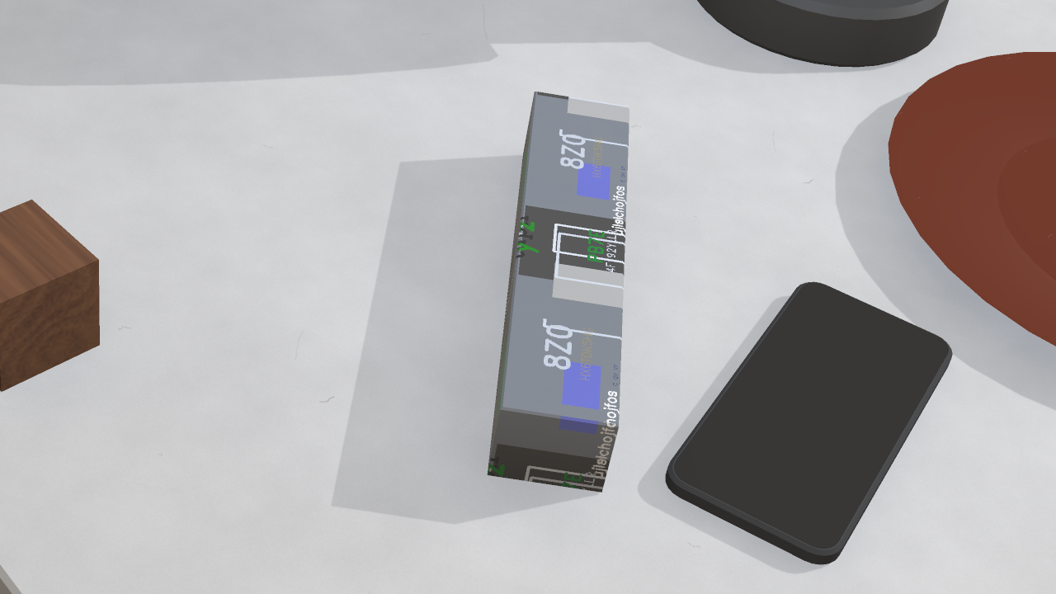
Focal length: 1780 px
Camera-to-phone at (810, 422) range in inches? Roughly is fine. 27 inches from the camera.
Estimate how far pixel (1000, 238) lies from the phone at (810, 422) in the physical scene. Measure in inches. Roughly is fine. Straight line: 7 inches.
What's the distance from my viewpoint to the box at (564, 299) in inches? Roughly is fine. 27 inches from the camera.
